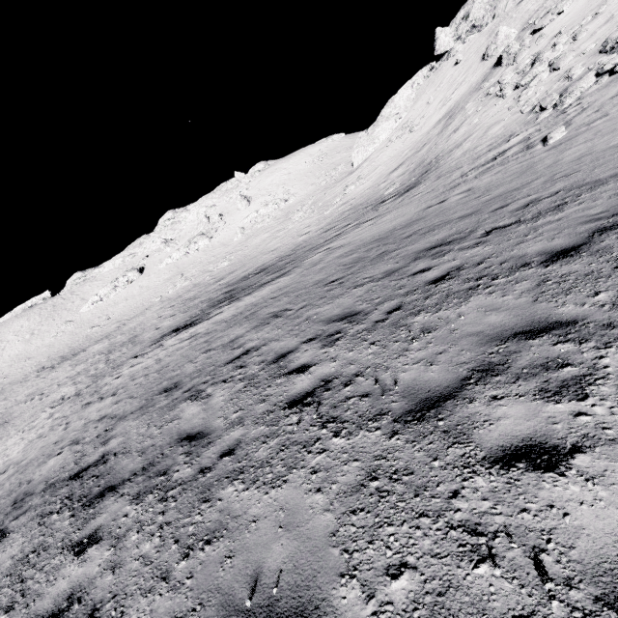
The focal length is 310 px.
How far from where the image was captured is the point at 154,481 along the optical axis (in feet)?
16.6

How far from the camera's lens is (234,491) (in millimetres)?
3932

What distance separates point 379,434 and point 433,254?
256 inches

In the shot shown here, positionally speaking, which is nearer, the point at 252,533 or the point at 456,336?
the point at 252,533

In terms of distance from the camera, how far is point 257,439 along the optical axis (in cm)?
472

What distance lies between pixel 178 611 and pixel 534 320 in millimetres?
5133

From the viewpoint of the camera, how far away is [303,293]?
12.0 meters

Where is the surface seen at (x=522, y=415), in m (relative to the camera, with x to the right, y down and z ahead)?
(2.05, 1.02, 2.96)

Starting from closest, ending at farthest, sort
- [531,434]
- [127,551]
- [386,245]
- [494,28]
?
[531,434], [127,551], [386,245], [494,28]

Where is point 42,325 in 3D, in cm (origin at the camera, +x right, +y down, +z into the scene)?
(-4824, 306, 5603)

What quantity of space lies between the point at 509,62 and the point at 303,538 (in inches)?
1449

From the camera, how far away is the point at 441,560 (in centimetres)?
223

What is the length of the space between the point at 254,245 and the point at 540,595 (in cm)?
4612

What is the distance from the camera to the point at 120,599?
326 cm

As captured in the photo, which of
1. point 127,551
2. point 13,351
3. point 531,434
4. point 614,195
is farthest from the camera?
point 13,351

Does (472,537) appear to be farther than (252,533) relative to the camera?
No

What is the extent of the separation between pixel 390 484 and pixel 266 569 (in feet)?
4.43

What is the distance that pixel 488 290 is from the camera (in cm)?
544

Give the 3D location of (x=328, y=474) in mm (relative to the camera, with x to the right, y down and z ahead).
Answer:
(220, 1840, 3434)

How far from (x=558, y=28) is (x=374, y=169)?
63.6ft

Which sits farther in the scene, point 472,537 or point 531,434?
point 531,434

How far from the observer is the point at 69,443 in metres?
10.1

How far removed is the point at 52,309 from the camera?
60.2 metres
